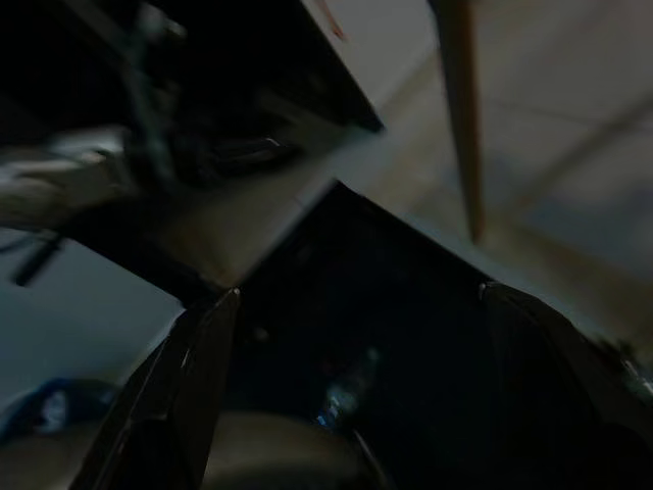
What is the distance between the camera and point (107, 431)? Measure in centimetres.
6.3
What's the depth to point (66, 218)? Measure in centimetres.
36.7
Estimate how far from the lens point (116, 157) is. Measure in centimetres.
34.7
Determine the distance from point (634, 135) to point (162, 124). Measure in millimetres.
907
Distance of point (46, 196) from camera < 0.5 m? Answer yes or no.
yes
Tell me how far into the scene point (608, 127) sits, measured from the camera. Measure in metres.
0.854
